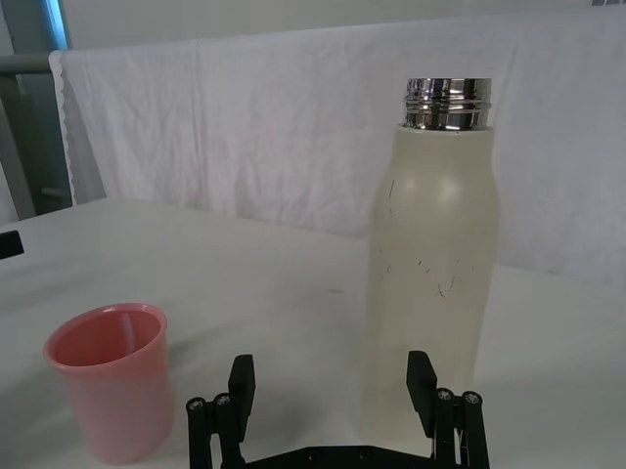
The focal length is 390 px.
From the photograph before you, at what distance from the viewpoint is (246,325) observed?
0.399m

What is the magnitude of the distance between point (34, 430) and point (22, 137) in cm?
119.1

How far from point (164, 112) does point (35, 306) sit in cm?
49.6

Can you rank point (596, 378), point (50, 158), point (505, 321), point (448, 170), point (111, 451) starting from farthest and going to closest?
point (50, 158)
point (505, 321)
point (596, 378)
point (111, 451)
point (448, 170)

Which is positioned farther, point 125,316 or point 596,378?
point 596,378

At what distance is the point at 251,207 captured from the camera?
2.536 feet

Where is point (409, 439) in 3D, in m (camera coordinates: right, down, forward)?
(0.060, 0.129, 0.248)

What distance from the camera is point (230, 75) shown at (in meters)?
0.693

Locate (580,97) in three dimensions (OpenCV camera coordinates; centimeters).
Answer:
(32.1, -17.5, 46.5)

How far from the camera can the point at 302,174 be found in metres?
0.690

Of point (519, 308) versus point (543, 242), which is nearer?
point (519, 308)

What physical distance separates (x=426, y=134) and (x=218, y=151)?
0.645 m

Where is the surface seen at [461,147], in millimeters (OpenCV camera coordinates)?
(67, -44, 179)

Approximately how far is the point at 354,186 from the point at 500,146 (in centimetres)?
22.9

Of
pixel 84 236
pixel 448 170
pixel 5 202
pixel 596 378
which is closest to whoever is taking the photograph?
pixel 448 170

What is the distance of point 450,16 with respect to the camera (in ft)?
2.178

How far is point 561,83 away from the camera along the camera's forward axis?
47.0 centimetres

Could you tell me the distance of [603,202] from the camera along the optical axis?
1.608 feet

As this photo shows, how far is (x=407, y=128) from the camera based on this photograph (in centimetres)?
19.1

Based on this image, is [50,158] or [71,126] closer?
[71,126]

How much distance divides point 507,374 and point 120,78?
2.940ft

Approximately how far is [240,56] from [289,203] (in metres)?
0.272

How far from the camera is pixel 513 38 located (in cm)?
47.8
